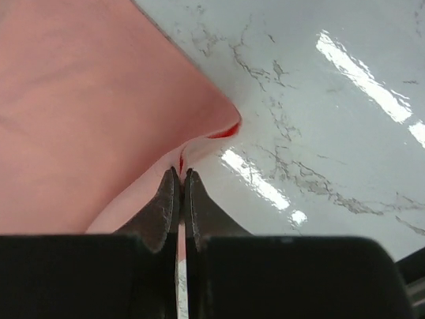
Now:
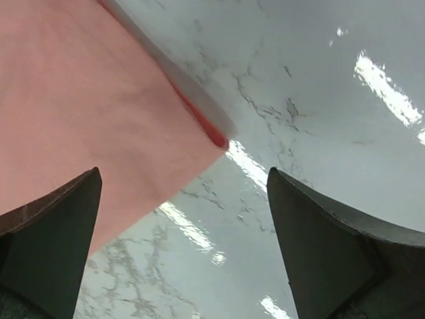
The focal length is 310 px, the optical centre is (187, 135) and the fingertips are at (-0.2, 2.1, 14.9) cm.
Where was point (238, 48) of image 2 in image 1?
[233, 24]
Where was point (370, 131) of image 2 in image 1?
[338, 80]
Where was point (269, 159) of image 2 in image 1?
[263, 112]
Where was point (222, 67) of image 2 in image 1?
[221, 40]
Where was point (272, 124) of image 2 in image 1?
[263, 83]
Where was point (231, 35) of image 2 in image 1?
[226, 14]
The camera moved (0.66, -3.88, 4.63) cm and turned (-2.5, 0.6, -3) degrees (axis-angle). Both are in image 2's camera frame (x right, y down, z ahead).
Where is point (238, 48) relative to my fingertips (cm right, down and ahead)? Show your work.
Same point in image 1: (233, 24)
Lens distortion: small
Corrected for the turn = (233, 24) rotated by (2.5, -0.6, 3) degrees = (237, 11)
Parallax in y = 11 - 48 = -37 px
Pixels from centre = 11 - 135 = -124 px
Depth = (focal length · move down - pixels from centre · move ahead) / parallax = (310 · (-3.88) - (-124) · 4.63) / (-37) = (-1202.8 - (-574.12)) / (-37) = -628.68 / (-37) = 17.0 cm
Right of the camera = (x - centre x) · depth / focal length = (238 - 187) · 17.0 / 310 = 2.8 cm
Down from the camera = (y - centre y) · depth / focal length = (48 - 135) · 17.0 / 310 = -4.8 cm
From the fingertips = (right, down, depth) - fingertips = (2.8, -4.8, 17.0) - (-0.2, 2.1, 14.9) = (3.0, -6.9, 2.1) cm
Between the fingers? no
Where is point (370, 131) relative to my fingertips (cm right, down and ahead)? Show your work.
Same point in image 1: (338, 80)
Lens distortion: small
Corrected for the turn = (338, 80) rotated by (2.5, -0.6, 3) degrees = (338, 74)
Parallax in y = 74 - 131 = -57 px
Pixels from centre = 74 - 135 = -61 px
Depth = (focal length · move down - pixels from centre · move ahead) / parallax = (310 · (-3.88) - (-61) · 4.63) / (-57) = (-1202.8 - (-282.43)) / (-57) = -920.37 / (-57) = 16.1 cm
Right of the camera = (x - centre x) · depth / focal length = (370 - 187) · 16.1 / 310 = 9.5 cm
Down from the camera = (y - centre y) · depth / focal length = (131 - 135) · 16.1 / 310 = -0.2 cm
From the fingertips = (right, down, depth) - fingertips = (9.5, -0.2, 16.1) - (-0.2, 2.1, 14.9) = (9.7, -2.3, 1.2) cm
Between the fingers? no
